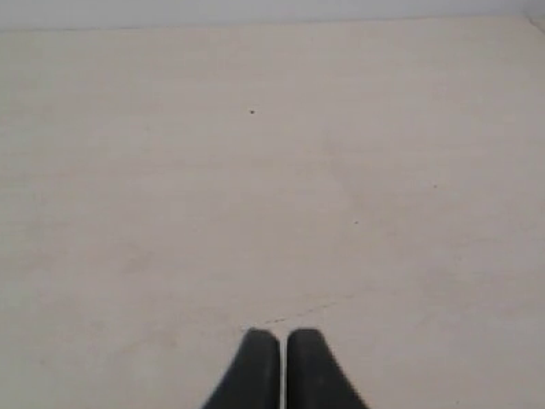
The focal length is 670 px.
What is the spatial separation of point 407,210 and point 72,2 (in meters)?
0.398

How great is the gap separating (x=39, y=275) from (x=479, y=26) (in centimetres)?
49.8

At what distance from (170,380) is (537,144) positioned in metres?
0.321

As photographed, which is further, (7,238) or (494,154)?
(494,154)

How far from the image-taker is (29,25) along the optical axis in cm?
65.0

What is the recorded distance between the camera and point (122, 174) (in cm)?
45.2

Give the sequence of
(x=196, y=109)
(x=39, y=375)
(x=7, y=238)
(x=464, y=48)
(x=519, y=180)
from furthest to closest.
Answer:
(x=464, y=48) → (x=196, y=109) → (x=519, y=180) → (x=7, y=238) → (x=39, y=375)

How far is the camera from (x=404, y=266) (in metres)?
0.378

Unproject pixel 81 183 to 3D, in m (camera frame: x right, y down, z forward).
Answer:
(-0.123, -0.014, 0.443)

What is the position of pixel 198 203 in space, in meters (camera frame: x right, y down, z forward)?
(-0.046, 0.000, 0.425)

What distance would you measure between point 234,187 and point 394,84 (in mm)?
201

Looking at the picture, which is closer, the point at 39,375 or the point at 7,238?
the point at 39,375

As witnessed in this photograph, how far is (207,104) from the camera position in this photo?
0.534m

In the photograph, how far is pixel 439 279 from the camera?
0.370 metres

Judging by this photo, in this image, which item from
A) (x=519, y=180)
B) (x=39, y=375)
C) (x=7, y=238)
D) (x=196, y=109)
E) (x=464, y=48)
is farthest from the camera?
(x=464, y=48)

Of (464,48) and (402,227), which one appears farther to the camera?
(464,48)

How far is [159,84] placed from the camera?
56.3 centimetres

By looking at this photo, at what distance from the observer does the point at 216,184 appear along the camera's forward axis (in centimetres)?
44.2

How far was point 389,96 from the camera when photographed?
0.548 metres

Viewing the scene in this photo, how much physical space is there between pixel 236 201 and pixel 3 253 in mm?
138

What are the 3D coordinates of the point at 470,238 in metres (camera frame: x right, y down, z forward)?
(0.117, 0.020, 0.399)

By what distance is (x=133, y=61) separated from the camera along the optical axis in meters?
0.601

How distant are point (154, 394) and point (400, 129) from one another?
28.4 cm
